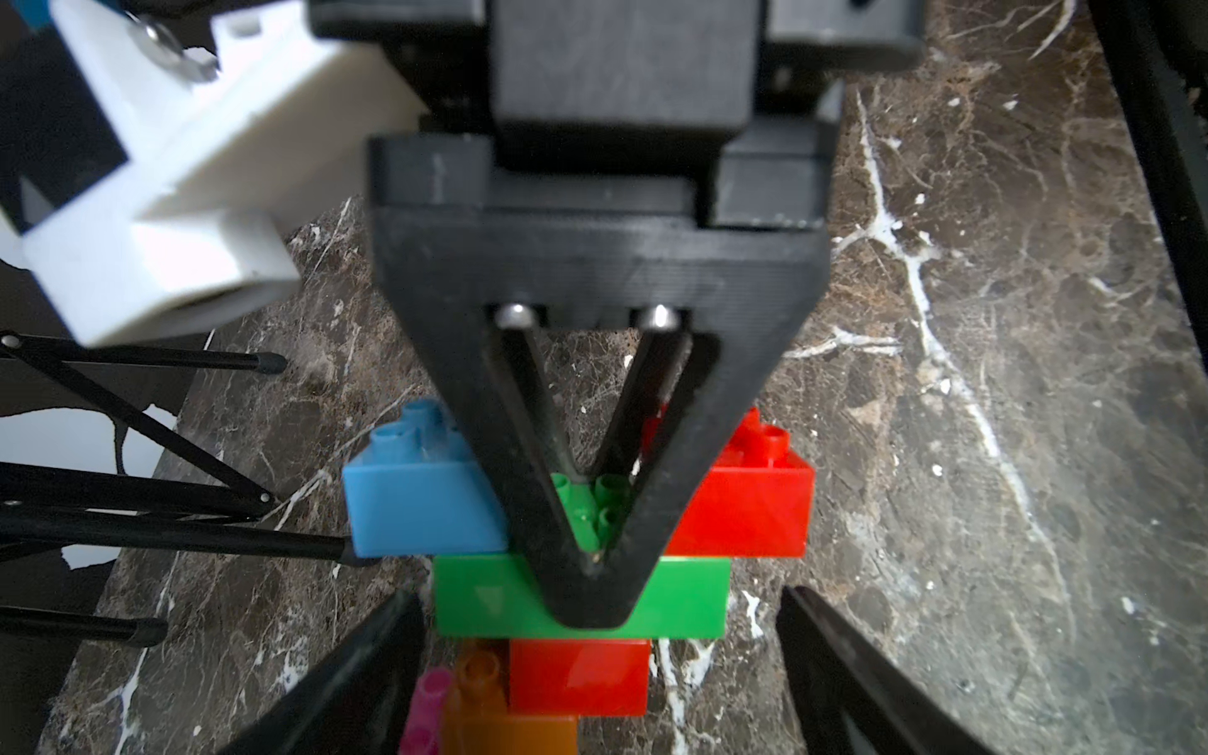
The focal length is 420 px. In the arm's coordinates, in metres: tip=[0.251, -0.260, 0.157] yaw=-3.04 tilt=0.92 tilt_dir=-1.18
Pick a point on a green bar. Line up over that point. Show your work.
Green bar: pixel (484, 601)
Where the gripper would land: (593, 605)
Error right in the picture: about -0.020 m
Error up in the picture: about 0.002 m
Picture right, in the arm's axes = (cos(yaw), sin(yaw)) = (cos(-3.04), sin(-3.04)) = (-0.995, -0.101)
Picture up, in the arm's axes = (-sin(yaw), cos(yaw)) = (0.101, -0.995)
Move = error right * picture right + error up * picture up = -0.020 * (-0.995, -0.101) + 0.002 * (0.101, -0.995) = (0.020, 0.000) m
New position = tip + move = (0.251, -0.260) + (0.020, 0.000) = (0.271, -0.260) m
Length of the move = sqrt(0.020^2 + 0.000^2) = 0.02000 m
Lined up to begin with (within 0.02 m)? 0.02000 >= 0.02, so no
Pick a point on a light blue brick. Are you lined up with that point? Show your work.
Light blue brick: pixel (419, 504)
Where the gripper would land: (593, 605)
Error right in the picture: about -0.026 m
Error up in the picture: about 0.019 m
Picture right, in the arm's axes = (cos(yaw), sin(yaw)) = (cos(-3.04), sin(-3.04)) = (-0.995, -0.101)
Picture up, in the arm's axes = (-sin(yaw), cos(yaw)) = (0.101, -0.995)
Move = error right * picture right + error up * picture up = -0.026 * (-0.995, -0.101) + 0.019 * (0.101, -0.995) = (0.028, -0.016) m
New position = tip + move = (0.251, -0.260) + (0.028, -0.016) = (0.279, -0.276) m
Length of the move = sqrt(0.028^2 + (-0.016)^2) = 0.032 m
Lined up (within 0.02 m)? 0.032 >= 0.02, so no
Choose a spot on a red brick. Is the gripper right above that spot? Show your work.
Red brick: pixel (737, 509)
Where the gripper would land: (593, 605)
Error right in the picture: about 0.033 m
Error up in the picture: about 0.019 m
Picture right, in the arm's axes = (cos(yaw), sin(yaw)) = (cos(-3.04), sin(-3.04)) = (-0.995, -0.101)
Picture up, in the arm's axes = (-sin(yaw), cos(yaw)) = (0.101, -0.995)
Move = error right * picture right + error up * picture up = 0.033 * (-0.995, -0.101) + 0.019 * (0.101, -0.995) = (-0.031, -0.022) m
New position = tip + move = (0.251, -0.260) + (-0.031, -0.022) = (0.220, -0.282) m
Length of the move = sqrt((-0.031)^2 + (-0.022)^2) = 0.038 m
Lined up (within 0.02 m)? 0.038 >= 0.02, so no
